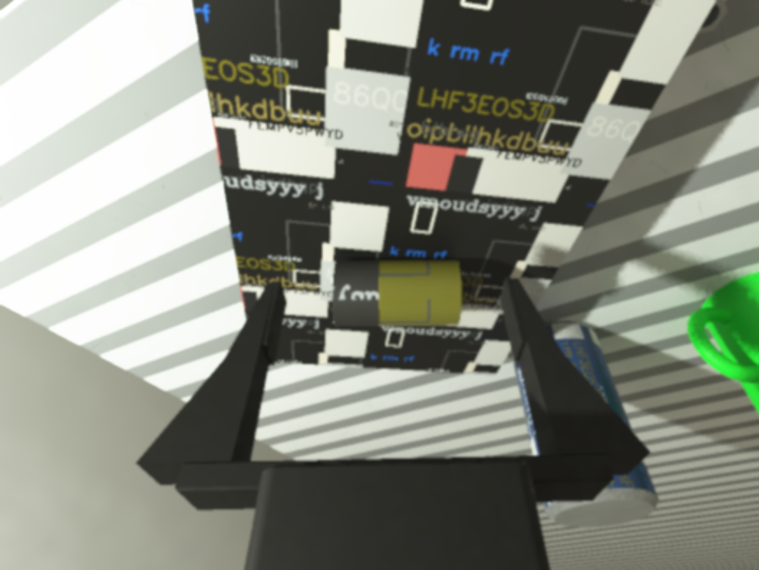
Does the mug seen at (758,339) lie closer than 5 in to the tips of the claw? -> Nope.
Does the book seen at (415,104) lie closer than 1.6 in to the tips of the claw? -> Nope.
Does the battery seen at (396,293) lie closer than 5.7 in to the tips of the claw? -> Yep.
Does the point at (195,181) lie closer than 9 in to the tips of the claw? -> Yep.
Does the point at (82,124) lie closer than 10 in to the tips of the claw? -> Yep.
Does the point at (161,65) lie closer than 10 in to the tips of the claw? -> Yep.
